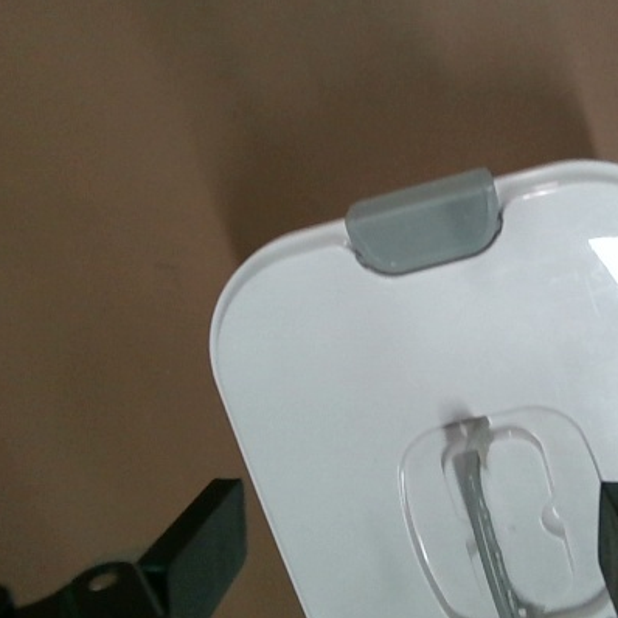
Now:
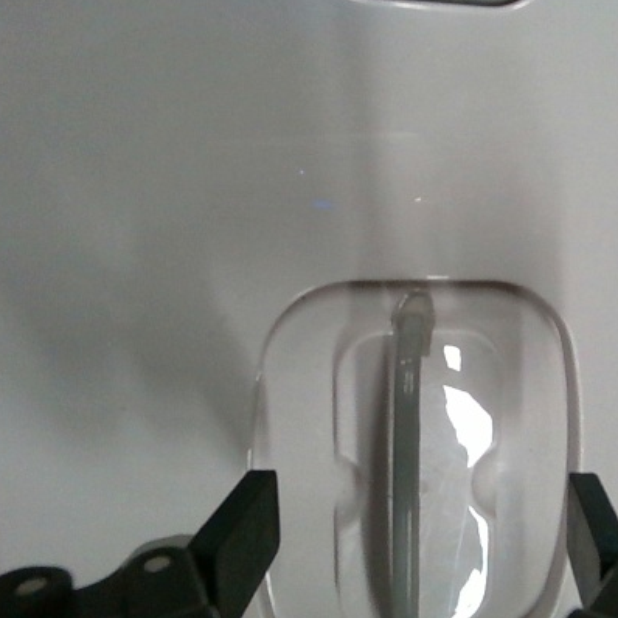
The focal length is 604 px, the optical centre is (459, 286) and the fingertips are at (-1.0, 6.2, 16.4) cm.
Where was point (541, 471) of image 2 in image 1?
[586, 503]
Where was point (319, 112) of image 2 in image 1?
[391, 346]
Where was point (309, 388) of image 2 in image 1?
[432, 485]
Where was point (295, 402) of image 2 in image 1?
[427, 493]
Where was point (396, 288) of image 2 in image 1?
[465, 422]
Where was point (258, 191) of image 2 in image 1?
[372, 397]
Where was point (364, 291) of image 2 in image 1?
[448, 427]
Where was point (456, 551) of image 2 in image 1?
[544, 559]
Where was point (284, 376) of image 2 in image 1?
[417, 481]
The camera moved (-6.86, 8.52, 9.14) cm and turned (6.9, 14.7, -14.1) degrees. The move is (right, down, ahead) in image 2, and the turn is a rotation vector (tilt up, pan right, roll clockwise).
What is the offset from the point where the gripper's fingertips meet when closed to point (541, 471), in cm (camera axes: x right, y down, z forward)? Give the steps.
Match in image 1: (586, 503)
Lens distortion: small
Without the rotation = (586, 503) rotated by (-6.9, -14.7, 14.1) degrees = (365, 593)
Parallax in x = 365 - 541 = -176 px
Pixels from centre = 365 - 459 = -94 px
Depth = (focal length * move right - pixels from centre * move ahead) / parallax = (604 * (-6.86) - (-94) * 9.14) / (-176) = (-4143.44 - (-859.16)) / (-176) = -3284.28 / (-176) = 18.7 cm
Right of the camera = (x - centre x) * depth / focal length = (541 - 459) * 18.7 / 604 = 2.5 cm
Down from the camera = (y - centre y) * depth / focal length = (471 - 286) * 18.7 / 604 = 5.7 cm
Offset = (right, down, depth) - fingertips = (2.5, 5.7, 18.7) - (-1.0, 6.2, 16.4) = (3.5, -0.5, 2.3) cm
Between the fingers? no
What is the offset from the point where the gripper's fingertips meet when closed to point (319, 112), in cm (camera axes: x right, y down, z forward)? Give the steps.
Match in image 1: (391, 346)
Lens distortion: small
Without the rotation = (391, 346) rotated by (-6.9, -14.7, 14.1) degrees = (201, 387)
Parallax in y = 387 - 112 = 275 px
Pixels from centre = 387 - 286 = 101 px
Depth = (focal length * move down - pixels from centre * move ahead) / parallax = (604 * 8.52 - 101 * 9.14) / 275 = (5146.08 - 923.14) / 275 = 4222.94 / 275 = 15.4 cm
Right of the camera = (x - centre x) * depth / focal length = (319 - 459) * 15.4 / 604 = -3.6 cm
Down from the camera = (y - centre y) * depth / focal length = (112 - 286) * 15.4 / 604 = -4.4 cm
Offset = (right, down, depth) - fingertips = (-3.6, -4.4, 15.4) - (-1.0, 6.2, 16.4) = (-2.6, -10.6, -1.0) cm
Between the fingers? no
